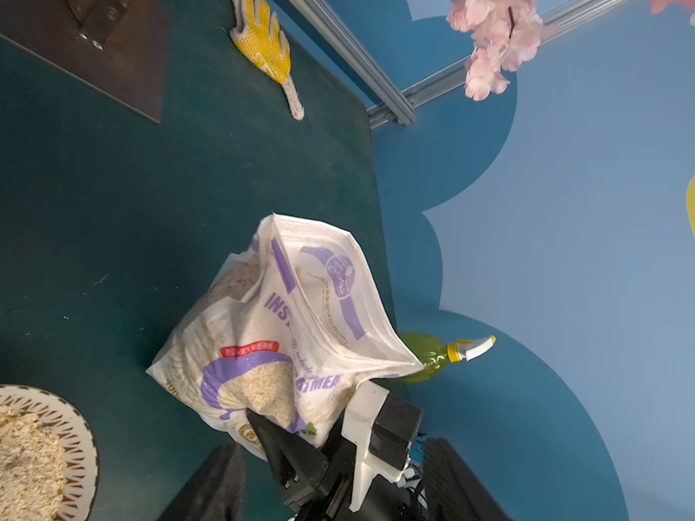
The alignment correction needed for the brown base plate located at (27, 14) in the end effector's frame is 24.7 centimeters left and 12.0 centimeters up.
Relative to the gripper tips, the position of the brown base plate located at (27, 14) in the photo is higher.
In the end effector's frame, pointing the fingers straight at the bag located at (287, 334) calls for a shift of 3.0 centimeters left and 5.8 centimeters down.
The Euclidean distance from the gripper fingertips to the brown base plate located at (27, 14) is 38.2 centimeters.
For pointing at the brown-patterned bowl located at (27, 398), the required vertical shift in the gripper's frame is down.
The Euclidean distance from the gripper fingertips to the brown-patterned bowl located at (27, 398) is 21.4 centimeters.
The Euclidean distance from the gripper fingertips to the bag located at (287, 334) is 13.0 centimeters.
